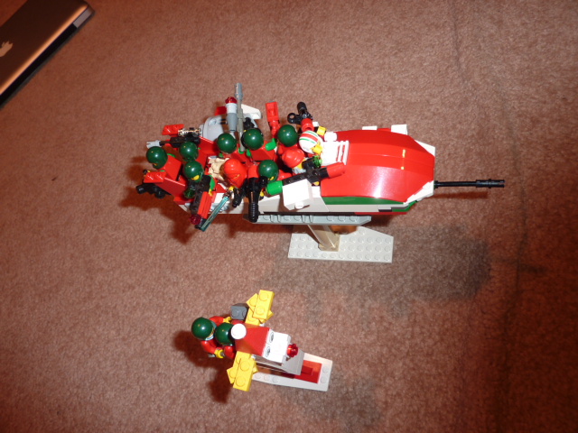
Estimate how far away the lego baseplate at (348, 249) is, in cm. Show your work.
Endpoints: (290, 240), (393, 245)
Actual size ≈ 9.5 cm
Apparent size = √((393 - 290)² + (245 - 240)²) = 103 px
Focal length ≈ 420 px
Distance from the camera = focal length · actual size / apparent size = 420 · 9.5 / 103 = 38.7 cm
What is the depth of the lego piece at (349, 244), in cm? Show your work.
Endpoints: (289, 241), (393, 246)
Actual size ≈ 9.6 cm
Apparent size = √((393 - 289)² + (246 - 241)²) = 104 px
Distance from the camera = focal length · actual size / apparent size = 420 · 9.6 / 104 = 38.8 cm
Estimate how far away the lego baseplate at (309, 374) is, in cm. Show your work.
Endpoints: (253, 375), (329, 385)
Actual size ≈ 6.3 cm
Apparent size = √((329 - 253)² + (385 - 375)²) = 77 px
Distance from the camera = focal length · actual size / apparent size = 420 · 6.3 / 77 = 34.4 cm
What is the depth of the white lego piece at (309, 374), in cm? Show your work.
Endpoints: (253, 375), (329, 385)
Actual size ≈ 6.3 cm
Apparent size = √((329 - 253)² + (385 - 375)²) = 77 px
Distance from the camera = focal length · actual size / apparent size = 420 · 6.3 / 77 = 34.4 cm
